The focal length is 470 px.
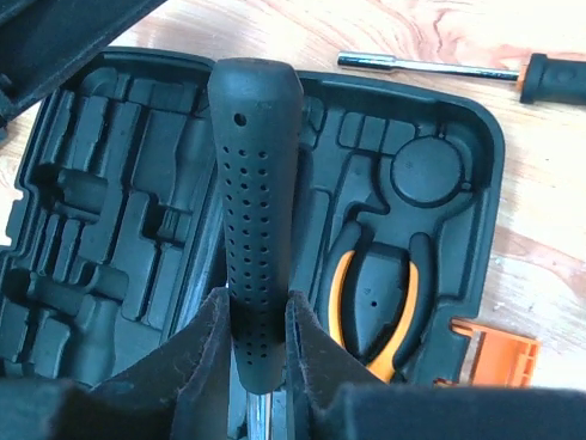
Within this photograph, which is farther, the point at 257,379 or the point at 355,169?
the point at 355,169

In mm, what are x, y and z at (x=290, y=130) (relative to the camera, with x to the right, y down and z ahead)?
(-1, -20, 106)

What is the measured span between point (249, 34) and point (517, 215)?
20.3cm

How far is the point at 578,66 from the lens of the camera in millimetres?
231

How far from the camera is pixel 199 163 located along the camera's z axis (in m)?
0.293

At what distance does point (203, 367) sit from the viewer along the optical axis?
8.5cm

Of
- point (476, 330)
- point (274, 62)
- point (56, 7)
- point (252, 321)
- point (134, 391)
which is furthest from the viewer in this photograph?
point (476, 330)

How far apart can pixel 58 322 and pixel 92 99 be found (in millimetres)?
152

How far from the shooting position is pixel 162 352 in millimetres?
92

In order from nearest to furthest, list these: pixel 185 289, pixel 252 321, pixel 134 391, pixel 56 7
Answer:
1. pixel 134 391
2. pixel 252 321
3. pixel 56 7
4. pixel 185 289

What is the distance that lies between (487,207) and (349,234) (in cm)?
6.9

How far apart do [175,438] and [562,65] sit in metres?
0.251

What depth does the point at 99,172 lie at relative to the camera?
314 millimetres

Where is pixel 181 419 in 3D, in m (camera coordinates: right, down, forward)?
(-0.016, 0.028, 0.063)

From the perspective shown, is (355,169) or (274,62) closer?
(274,62)

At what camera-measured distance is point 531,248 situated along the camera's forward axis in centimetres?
24.6

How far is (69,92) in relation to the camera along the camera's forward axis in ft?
1.062

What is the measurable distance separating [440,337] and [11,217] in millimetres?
287

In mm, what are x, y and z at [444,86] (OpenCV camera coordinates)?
(87, -76, 271)

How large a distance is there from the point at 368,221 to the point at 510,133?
0.090 m

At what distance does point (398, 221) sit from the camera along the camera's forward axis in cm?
25.8

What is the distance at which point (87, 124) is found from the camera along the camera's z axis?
12.31 inches

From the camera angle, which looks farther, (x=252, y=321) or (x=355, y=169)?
(x=355, y=169)
